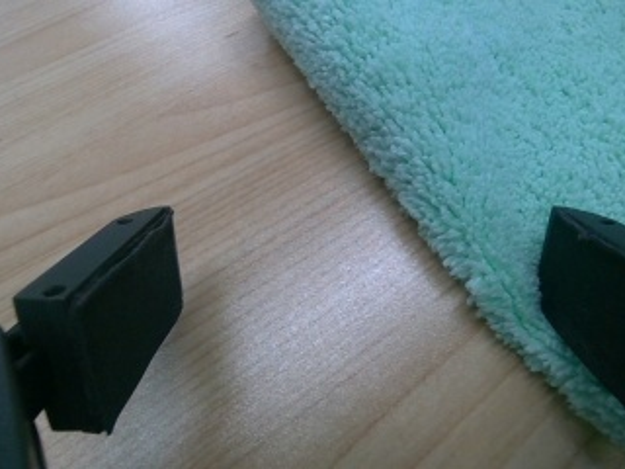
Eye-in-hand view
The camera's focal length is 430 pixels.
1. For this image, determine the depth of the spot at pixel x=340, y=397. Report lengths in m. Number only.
0.094
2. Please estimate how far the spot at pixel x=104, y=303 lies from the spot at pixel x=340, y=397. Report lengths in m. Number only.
0.054
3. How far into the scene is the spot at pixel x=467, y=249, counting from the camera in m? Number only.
0.092
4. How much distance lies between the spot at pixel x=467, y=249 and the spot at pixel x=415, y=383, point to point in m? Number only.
0.032
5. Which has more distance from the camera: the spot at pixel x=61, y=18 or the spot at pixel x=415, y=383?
spot at pixel x=61, y=18
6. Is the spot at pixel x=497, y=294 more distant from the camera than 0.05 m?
Yes.
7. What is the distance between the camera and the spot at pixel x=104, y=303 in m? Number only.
0.068
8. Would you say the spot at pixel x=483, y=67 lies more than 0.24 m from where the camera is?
No.
